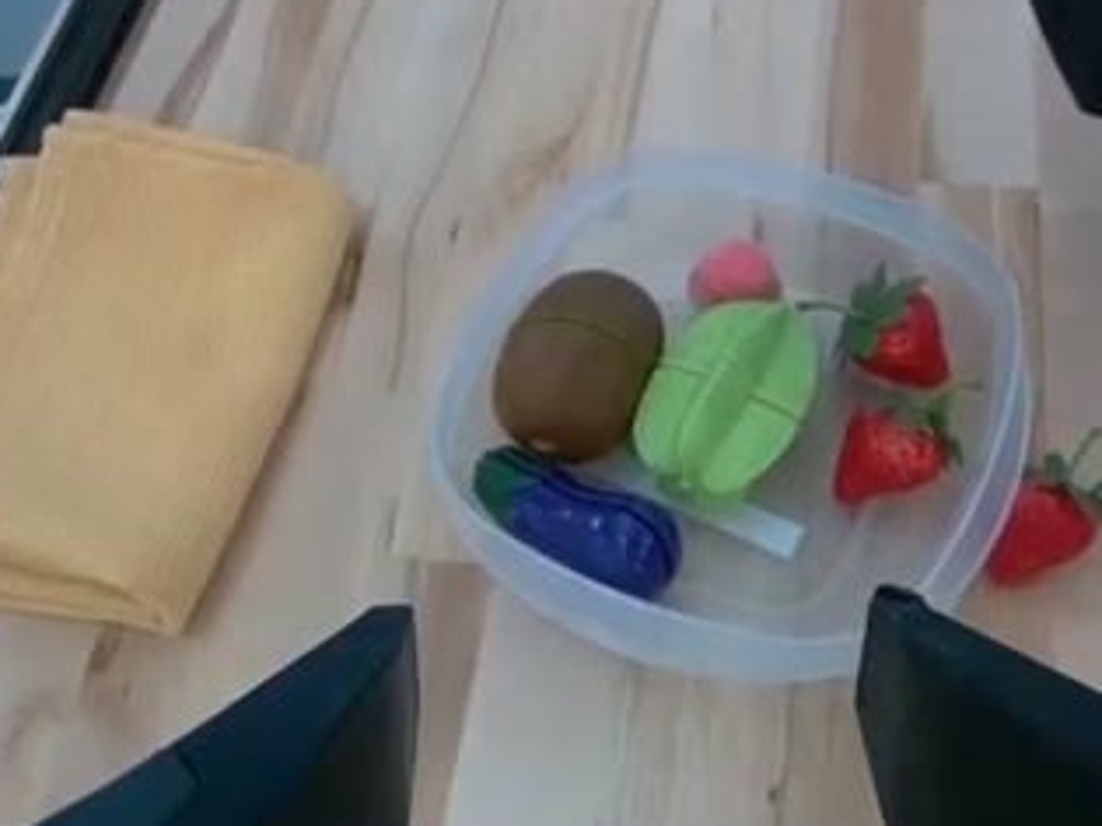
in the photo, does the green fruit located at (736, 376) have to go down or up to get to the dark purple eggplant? down
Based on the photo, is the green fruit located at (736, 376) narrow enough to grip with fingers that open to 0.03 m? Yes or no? no
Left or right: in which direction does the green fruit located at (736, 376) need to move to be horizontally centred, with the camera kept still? left
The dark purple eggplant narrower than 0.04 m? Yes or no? yes
